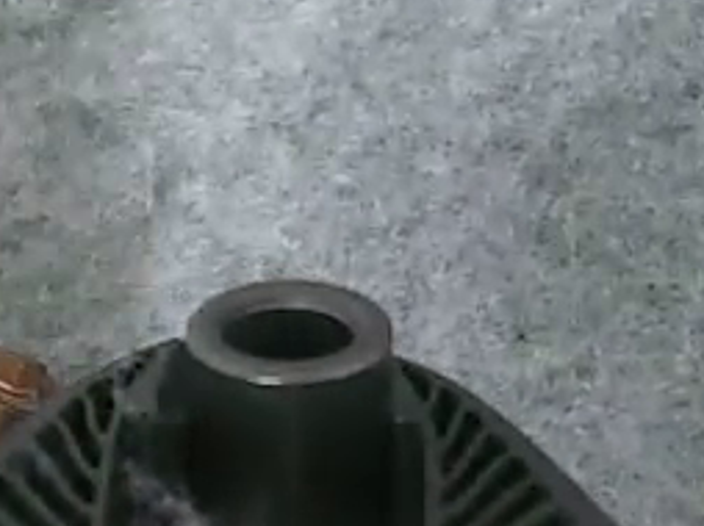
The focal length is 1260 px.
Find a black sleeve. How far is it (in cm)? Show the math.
Pixel: (286, 472)
Edges: (162, 488), (397, 488)
Apparent size = 397 - 162 = 235 px
Actual size: about 2.2 cm
Distance = focal length * actual size / apparent size = 1260 * 2.2 / 235 = 11.8 cm
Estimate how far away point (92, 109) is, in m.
0.274
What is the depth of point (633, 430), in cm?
21.6
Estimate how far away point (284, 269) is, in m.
0.246
